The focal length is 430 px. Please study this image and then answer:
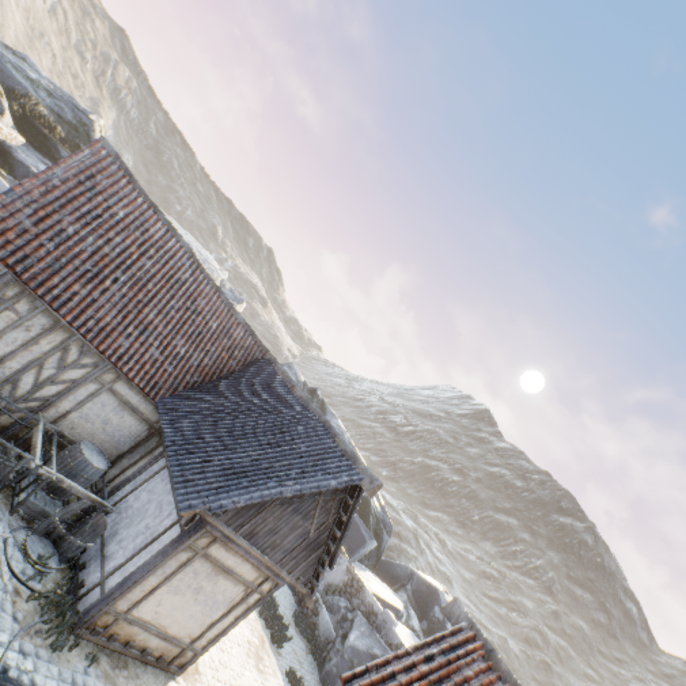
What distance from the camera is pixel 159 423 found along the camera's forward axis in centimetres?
1205

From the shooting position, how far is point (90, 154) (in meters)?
11.4

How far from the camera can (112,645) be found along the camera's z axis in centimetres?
886

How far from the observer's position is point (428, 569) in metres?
48.6

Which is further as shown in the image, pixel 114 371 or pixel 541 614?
pixel 541 614

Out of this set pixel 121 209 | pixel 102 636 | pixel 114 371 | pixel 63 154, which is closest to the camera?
pixel 102 636

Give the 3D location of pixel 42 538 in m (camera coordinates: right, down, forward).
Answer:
(-6.17, 4.08, 9.47)

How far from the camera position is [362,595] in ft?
65.8

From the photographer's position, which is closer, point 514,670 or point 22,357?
point 22,357

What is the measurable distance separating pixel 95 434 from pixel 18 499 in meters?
2.22

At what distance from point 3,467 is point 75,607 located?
327 centimetres

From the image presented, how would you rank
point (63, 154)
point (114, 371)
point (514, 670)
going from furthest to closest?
point (514, 670) > point (63, 154) > point (114, 371)

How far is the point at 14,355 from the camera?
10027mm

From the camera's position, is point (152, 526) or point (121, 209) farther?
point (121, 209)

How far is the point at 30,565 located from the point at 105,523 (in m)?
1.34

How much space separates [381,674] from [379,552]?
2505 cm

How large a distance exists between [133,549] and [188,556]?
125 centimetres

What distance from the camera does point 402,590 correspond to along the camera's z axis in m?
27.6

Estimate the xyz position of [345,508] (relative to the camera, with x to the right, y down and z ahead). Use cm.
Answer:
(10, 395, 1027)

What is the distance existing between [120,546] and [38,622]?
1.81 meters

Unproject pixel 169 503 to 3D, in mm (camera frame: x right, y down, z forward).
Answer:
(-3783, 3549, 9849)

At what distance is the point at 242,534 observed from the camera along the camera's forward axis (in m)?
9.39

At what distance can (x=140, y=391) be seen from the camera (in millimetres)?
11487
